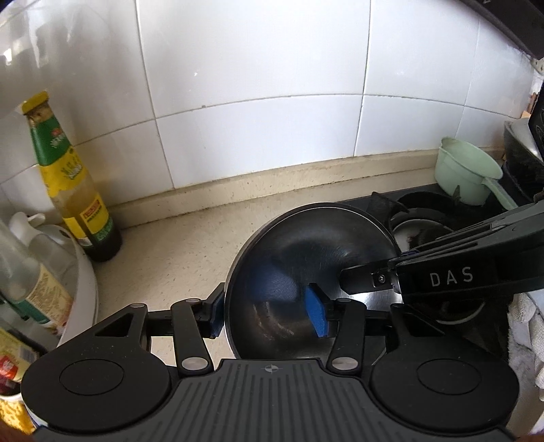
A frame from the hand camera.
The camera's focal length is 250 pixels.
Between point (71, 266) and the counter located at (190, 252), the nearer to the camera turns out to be point (71, 266).
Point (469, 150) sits 427 millimeters from the camera.
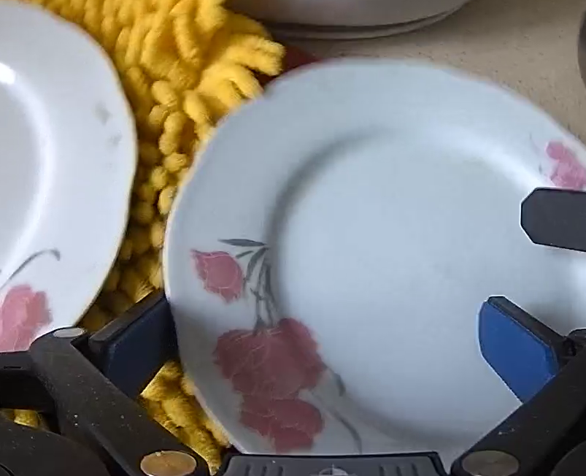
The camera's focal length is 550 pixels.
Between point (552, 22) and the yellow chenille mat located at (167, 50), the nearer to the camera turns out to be the yellow chenille mat located at (167, 50).
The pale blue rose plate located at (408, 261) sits 167 millimeters from the camera.
